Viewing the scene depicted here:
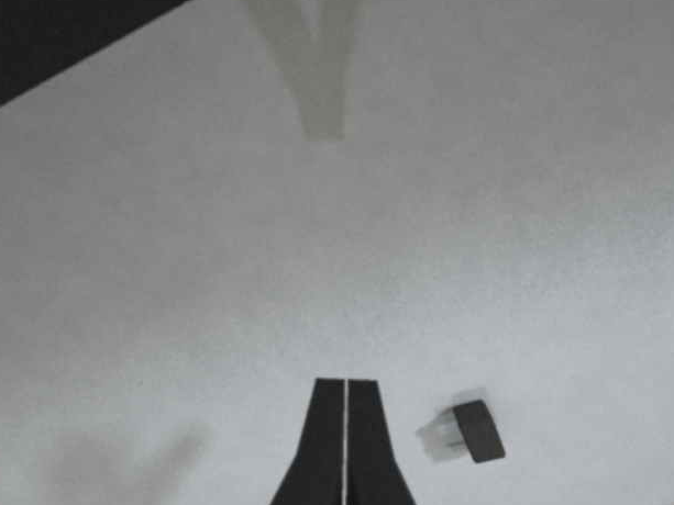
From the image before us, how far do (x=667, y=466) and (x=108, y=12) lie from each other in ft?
2.544

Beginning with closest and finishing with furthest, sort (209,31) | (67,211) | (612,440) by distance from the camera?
(209,31)
(67,211)
(612,440)

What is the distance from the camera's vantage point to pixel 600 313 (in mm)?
206

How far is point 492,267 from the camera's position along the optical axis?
0.200 meters

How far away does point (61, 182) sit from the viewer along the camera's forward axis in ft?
0.658

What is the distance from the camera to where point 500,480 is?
267mm

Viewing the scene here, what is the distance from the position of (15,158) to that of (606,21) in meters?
0.362

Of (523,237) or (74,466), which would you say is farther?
(74,466)

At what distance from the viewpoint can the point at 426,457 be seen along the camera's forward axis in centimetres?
26.4

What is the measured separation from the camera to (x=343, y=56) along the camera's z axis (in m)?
0.165

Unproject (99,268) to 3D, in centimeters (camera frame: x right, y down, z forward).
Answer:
(-18.0, 1.2, 22.1)

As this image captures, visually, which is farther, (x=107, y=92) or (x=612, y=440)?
(x=612, y=440)

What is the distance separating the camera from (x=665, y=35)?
15.2 cm

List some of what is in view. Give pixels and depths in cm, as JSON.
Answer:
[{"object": "charger", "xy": [474, 433], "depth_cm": 21.9}]

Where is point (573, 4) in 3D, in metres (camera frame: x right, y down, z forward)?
(0.121, -0.126, 0.151)

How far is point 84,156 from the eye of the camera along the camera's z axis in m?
0.193

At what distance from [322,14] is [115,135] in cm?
14.7

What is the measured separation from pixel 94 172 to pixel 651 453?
48.8 cm
